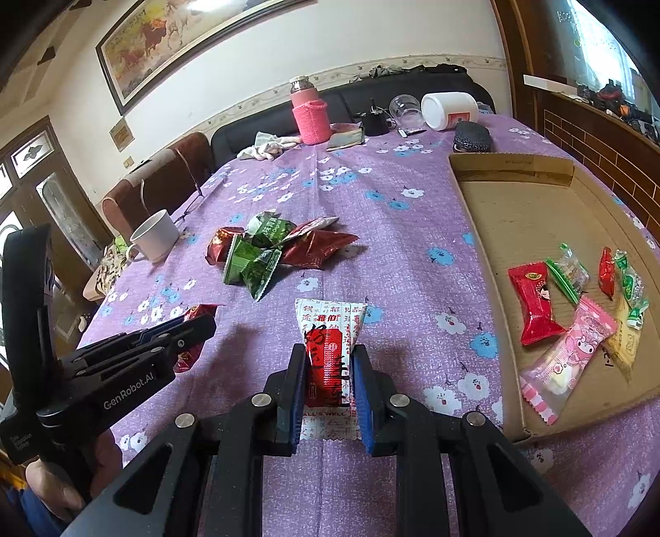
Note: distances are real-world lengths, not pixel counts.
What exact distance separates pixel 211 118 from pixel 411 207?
6.494ft

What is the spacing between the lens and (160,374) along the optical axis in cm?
10.3

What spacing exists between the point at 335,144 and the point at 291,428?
55.6 centimetres

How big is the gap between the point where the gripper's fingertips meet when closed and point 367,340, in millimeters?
50

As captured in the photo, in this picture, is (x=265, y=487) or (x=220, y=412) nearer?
(x=265, y=487)

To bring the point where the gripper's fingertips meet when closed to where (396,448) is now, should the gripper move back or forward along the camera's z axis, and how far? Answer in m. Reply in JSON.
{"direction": "back", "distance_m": 0.065}

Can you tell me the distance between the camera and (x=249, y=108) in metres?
1.449

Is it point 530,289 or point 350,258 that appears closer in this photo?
point 530,289

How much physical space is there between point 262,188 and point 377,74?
54.60 inches

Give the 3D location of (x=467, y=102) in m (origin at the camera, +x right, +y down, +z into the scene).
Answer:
(0.295, -0.381, 0.363)

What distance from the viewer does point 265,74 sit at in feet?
4.111

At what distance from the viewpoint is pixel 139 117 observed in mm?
1410

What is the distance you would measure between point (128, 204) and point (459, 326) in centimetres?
153.9

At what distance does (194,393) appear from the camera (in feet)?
0.583

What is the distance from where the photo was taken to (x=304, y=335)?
0.119 m

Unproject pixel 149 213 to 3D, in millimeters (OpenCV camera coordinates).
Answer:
(-1027, -416, 1178)

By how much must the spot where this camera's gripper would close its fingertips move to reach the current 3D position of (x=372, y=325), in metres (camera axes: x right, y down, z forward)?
(0.032, -0.007, 0.049)

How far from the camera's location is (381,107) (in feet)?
3.908

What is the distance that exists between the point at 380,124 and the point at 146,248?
0.535 meters

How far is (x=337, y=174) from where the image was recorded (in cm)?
36.7

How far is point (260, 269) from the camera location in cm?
23.5

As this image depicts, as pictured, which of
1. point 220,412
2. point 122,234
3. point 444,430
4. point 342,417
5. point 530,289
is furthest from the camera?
point 122,234

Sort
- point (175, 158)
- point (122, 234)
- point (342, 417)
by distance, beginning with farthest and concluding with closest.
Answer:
point (175, 158) > point (122, 234) > point (342, 417)

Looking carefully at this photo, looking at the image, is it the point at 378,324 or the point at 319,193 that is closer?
the point at 378,324

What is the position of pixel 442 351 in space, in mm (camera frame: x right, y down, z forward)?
(75, 42, 146)

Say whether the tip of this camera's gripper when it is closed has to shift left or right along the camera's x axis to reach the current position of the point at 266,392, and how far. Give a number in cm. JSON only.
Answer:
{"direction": "left", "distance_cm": 2.3}

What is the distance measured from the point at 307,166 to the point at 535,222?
39.5 centimetres
